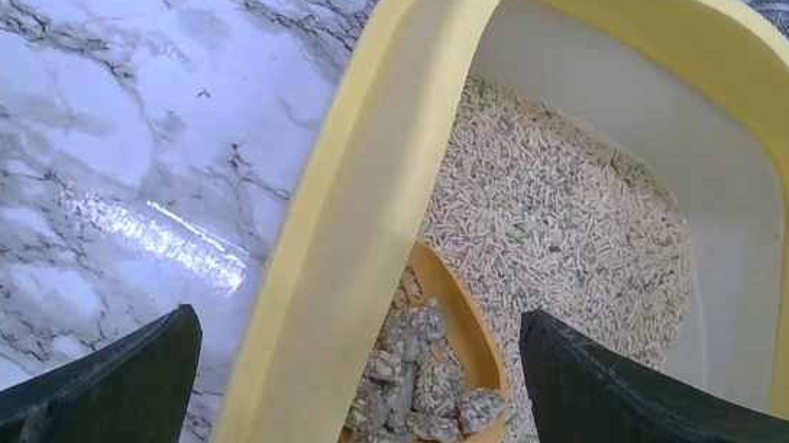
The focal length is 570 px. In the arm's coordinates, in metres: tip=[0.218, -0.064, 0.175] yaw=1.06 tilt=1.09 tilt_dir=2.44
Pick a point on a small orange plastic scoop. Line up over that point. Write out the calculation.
Small orange plastic scoop: at (427, 278)
Where the gripper would land: (318, 331)
Error right in the picture ≈ 0.082 m
Error up in the picture ≈ 0.033 m
Picture right, in the arm's axes = (cos(yaw), sin(yaw)) = (cos(1.06), sin(1.06)) = (0.489, 0.872)
Picture up, in the arm's axes = (-sin(yaw), cos(yaw)) = (-0.872, 0.489)
Move = error right * picture right + error up * picture up = 0.082 * (0.489, 0.872) + 0.033 * (-0.872, 0.489) = (0.011, 0.088) m
Goal = tip + move = (0.218, -0.064) + (0.011, 0.088) = (0.229, 0.024) m
Length of the move = sqrt(0.011^2 + 0.088^2) = 0.089 m
Lined up to begin with (within 0.02 m)? 0.089 >= 0.02, so no
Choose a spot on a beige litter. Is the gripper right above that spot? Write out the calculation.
Beige litter: at (546, 220)
Where the gripper would land: (318, 331)
Error right in the picture ≈ 0.161 m
Error up in the picture ≈ 0.072 m
Picture right, in the arm's axes = (cos(yaw), sin(yaw)) = (cos(1.06), sin(1.06)) = (0.489, 0.872)
Picture up, in the arm's axes = (-sin(yaw), cos(yaw)) = (-0.872, 0.489)
Move = error right * picture right + error up * picture up = 0.161 * (0.489, 0.872) + 0.072 * (-0.872, 0.489) = (0.016, 0.176) m
Goal = tip + move = (0.218, -0.064) + (0.016, 0.176) = (0.234, 0.112) m
Length of the move = sqrt(0.016^2 + 0.176^2) = 0.177 m
Lined up (within 0.02 m)? 0.177 >= 0.02, so no
